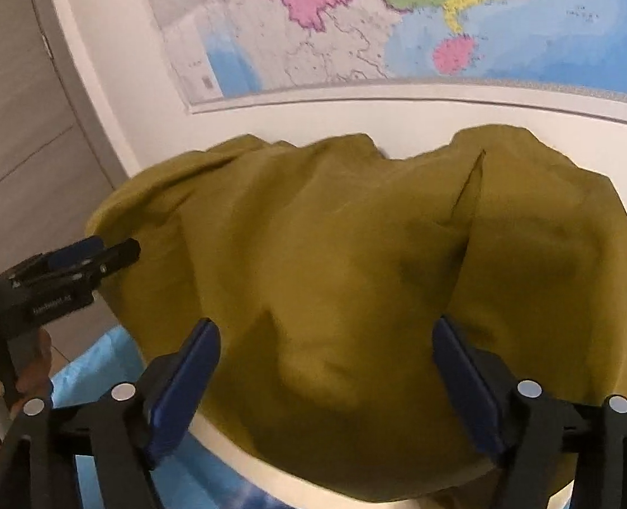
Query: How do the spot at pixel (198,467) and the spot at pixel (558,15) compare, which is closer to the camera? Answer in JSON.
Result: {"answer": "spot at pixel (558,15)"}
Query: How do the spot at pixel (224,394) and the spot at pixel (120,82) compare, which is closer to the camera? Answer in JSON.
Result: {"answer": "spot at pixel (224,394)"}
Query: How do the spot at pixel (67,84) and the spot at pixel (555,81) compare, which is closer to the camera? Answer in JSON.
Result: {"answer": "spot at pixel (555,81)"}
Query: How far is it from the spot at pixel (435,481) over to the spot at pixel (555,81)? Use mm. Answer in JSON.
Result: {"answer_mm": 242}
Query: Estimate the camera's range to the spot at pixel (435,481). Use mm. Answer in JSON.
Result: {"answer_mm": 95}
